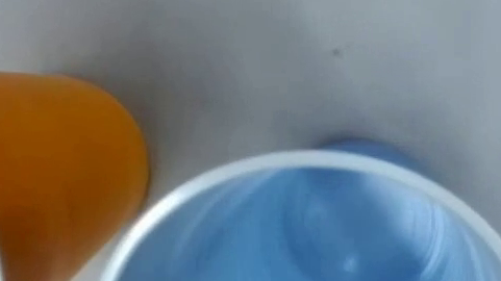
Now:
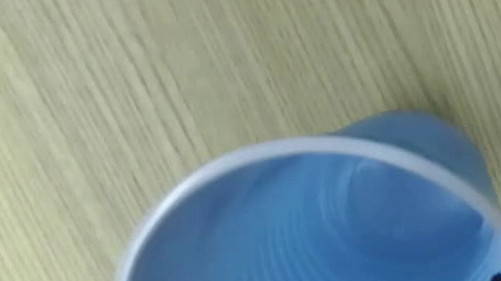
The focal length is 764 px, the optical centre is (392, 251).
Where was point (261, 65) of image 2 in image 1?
out of view
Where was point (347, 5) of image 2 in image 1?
out of view
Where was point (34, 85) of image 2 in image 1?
out of view
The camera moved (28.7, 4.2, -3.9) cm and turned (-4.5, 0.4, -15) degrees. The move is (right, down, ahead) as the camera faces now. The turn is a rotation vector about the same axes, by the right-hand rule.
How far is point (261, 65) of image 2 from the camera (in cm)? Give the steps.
Match in image 1: out of view, so can't triangulate
Depth by eye ≈ 27.6 cm
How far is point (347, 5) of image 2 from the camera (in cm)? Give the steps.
Match in image 1: out of view, so can't triangulate
Depth by eye ≈ 26.7 cm
